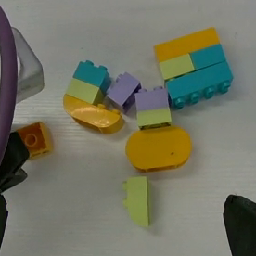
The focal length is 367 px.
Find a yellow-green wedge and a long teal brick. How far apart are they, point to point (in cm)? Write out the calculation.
Yellow-green wedge: pixel (138, 201), depth ≈ 34.5 cm
Long teal brick: pixel (201, 84), depth ≈ 35.3 cm
Difference across the image ≈ 12.7 cm
Depth difference = 35.3 − 34.5 = 0.8 cm
Distance = √(difference across the image² + depth difference²) = √(12.7² + 0.8²) = 12.7 cm
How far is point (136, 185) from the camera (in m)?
0.348
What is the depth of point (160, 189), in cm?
37.2
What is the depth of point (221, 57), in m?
0.354
